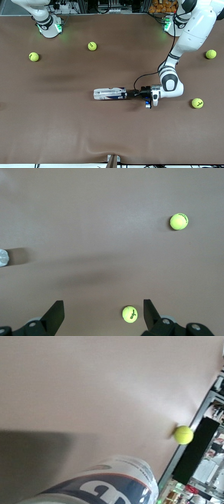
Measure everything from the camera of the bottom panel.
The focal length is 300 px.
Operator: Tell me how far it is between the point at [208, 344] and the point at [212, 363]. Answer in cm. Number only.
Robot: 28.5
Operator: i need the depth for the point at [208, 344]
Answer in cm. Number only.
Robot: 78.0
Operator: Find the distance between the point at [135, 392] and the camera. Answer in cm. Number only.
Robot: 43.9
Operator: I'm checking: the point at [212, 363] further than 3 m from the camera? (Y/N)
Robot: N
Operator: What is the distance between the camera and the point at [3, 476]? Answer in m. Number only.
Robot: 0.246
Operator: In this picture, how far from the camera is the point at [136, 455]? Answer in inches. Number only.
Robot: 25.8
